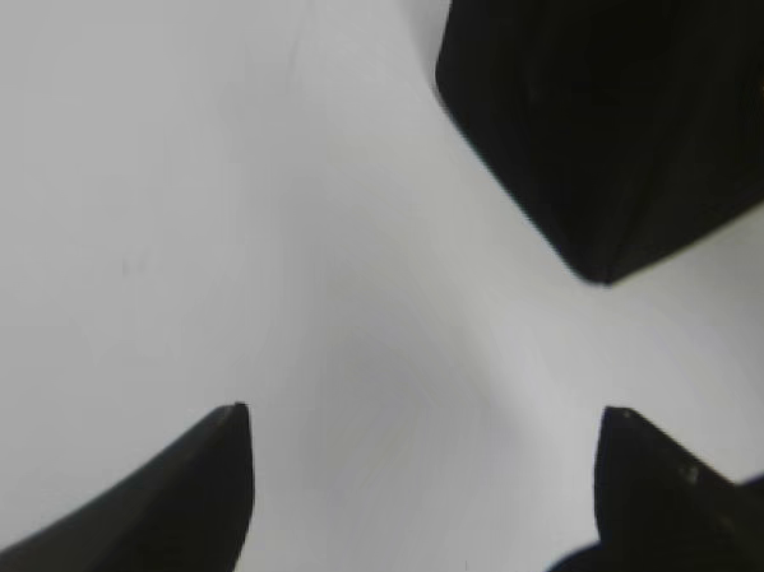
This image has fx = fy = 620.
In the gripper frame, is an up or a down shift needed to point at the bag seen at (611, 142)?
Move up.
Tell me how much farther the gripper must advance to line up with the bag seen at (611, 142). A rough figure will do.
I'd say 10 inches.
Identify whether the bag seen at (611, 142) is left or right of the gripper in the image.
It's right for the bag seen at (611, 142).
